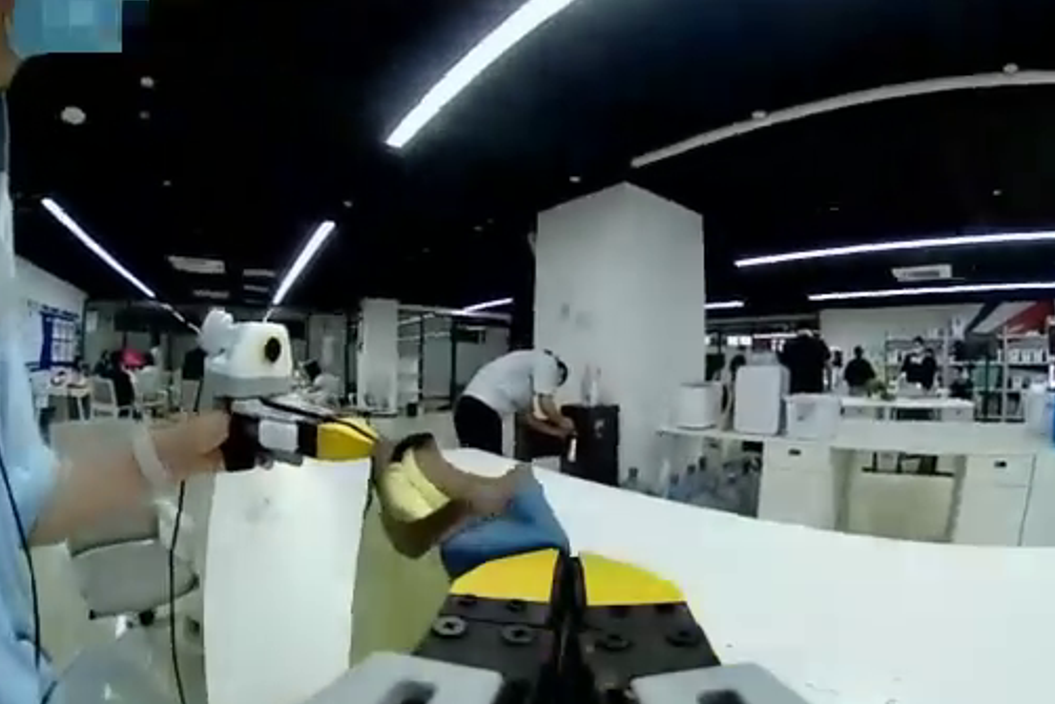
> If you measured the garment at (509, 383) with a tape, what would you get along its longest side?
0.5 m
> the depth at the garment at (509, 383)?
2.4 m
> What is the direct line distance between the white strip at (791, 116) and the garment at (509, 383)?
2.3 m
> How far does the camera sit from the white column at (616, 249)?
3.1 m
